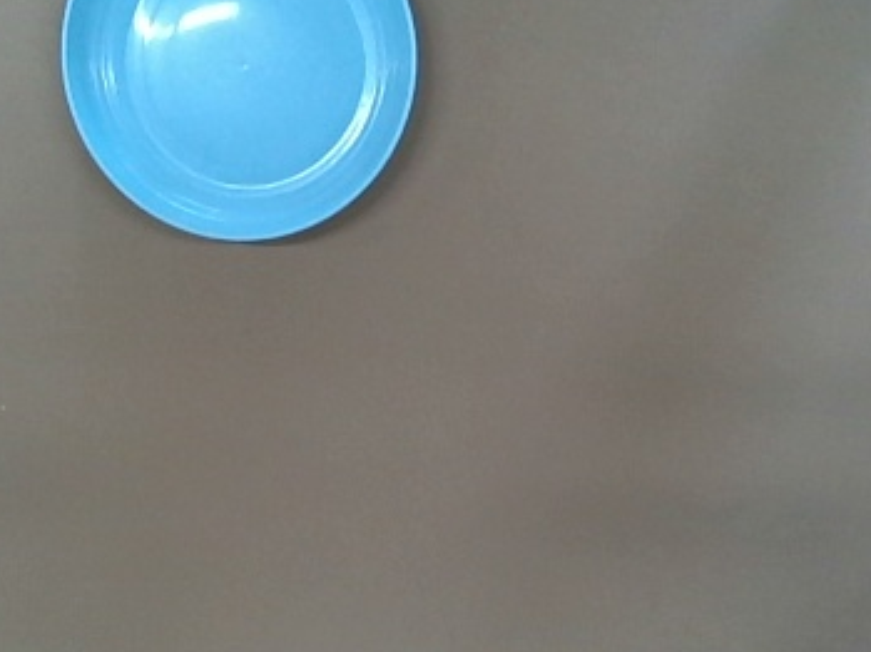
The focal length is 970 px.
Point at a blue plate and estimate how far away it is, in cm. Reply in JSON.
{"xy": [240, 21], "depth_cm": 54.7}
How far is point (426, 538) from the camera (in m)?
0.614
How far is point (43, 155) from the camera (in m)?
0.575
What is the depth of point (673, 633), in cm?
62.0
